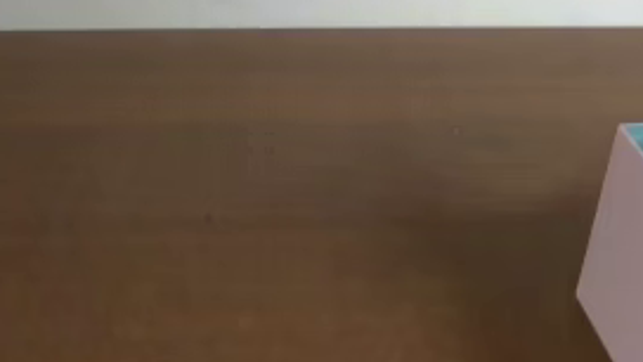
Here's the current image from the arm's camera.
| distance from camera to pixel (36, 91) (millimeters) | 527 |
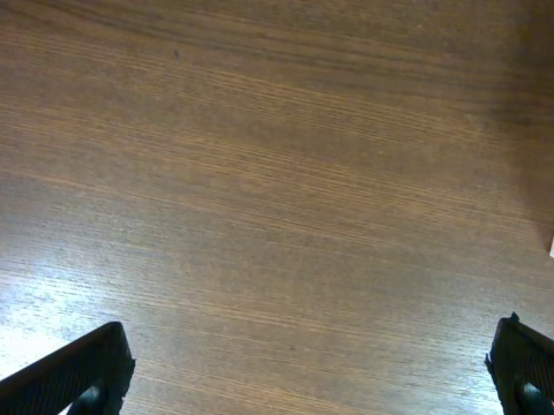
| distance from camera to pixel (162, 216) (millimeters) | 269 |
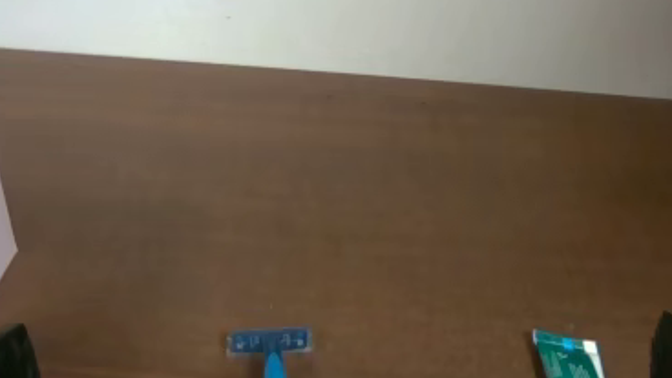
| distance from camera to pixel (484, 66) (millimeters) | 627 |
